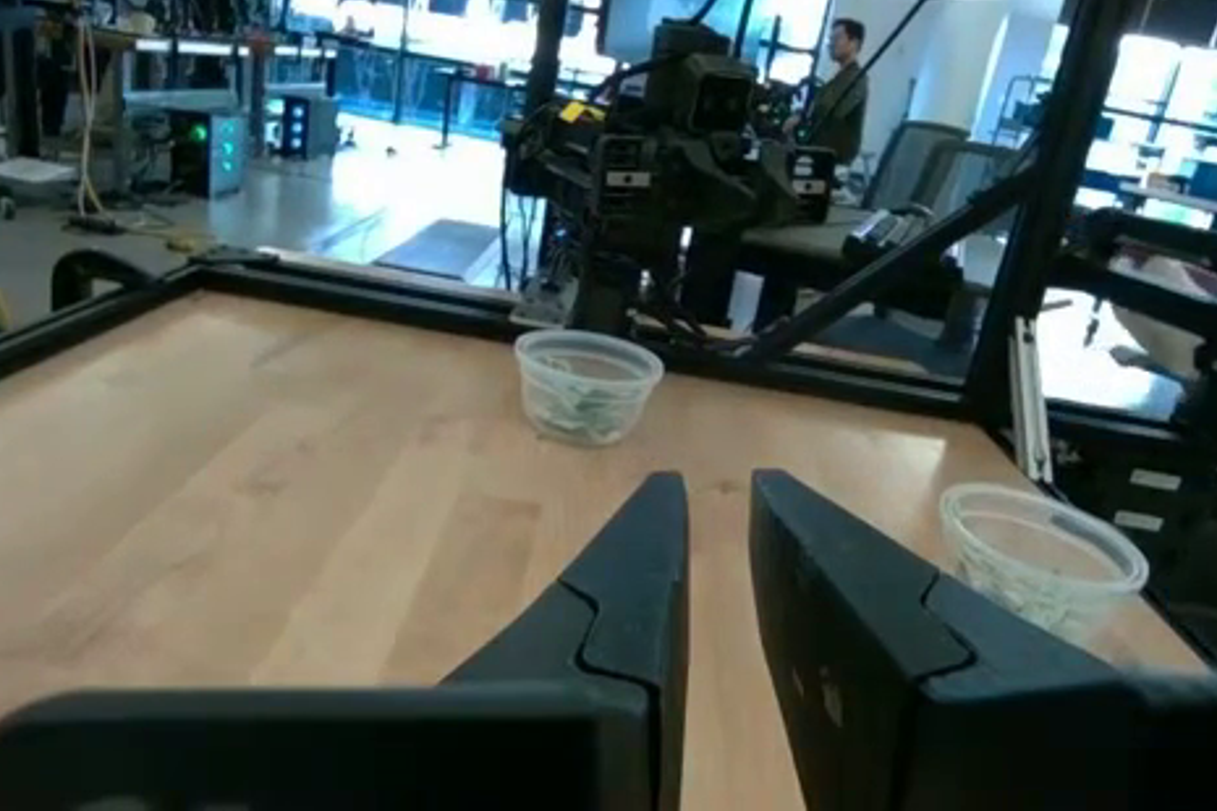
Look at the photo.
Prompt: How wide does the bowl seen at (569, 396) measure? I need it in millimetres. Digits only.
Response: 91

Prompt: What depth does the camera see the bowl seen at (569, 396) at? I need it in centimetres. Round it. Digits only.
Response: 58

